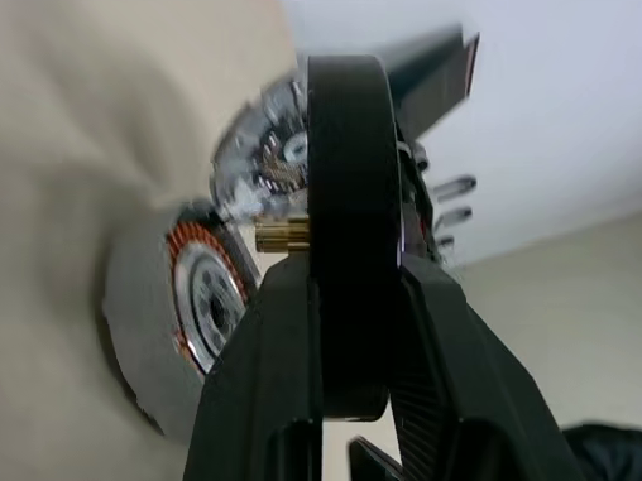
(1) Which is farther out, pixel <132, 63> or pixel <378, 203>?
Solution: I think pixel <132, 63>.
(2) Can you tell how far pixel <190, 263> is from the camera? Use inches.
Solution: Estimated at 7.2 inches.
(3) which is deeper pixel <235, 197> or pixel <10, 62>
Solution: My answer is pixel <235, 197>.
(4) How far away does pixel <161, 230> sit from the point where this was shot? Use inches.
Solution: Somewhere near 6.7 inches.
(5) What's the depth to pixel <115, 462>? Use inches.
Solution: Pixel <115, 462> sits about 5.9 inches away.
